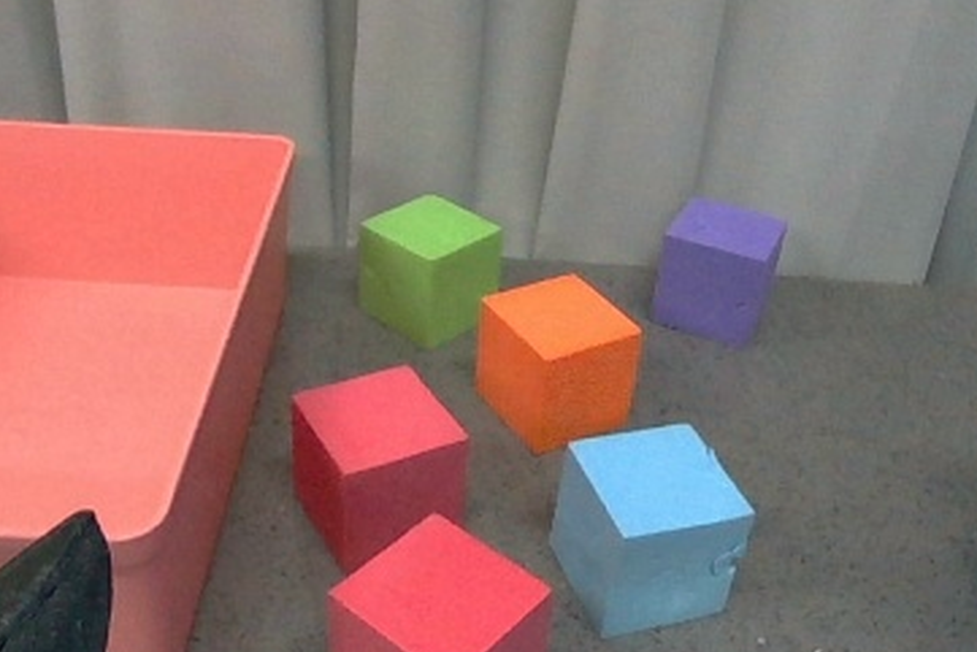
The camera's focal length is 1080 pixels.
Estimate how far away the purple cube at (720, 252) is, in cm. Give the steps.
True size: about 8.1 cm
Edges: (697, 334), (733, 207)
Size in the image = sqrt((733 - 697)^2 + (334 - 207)^2) = 132 px
Depth = focal length * true size / size in the image = 1080 * 8.1 / 132 = 66.3 cm
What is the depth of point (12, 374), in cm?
58.9
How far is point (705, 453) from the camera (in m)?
0.465
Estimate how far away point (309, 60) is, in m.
0.666
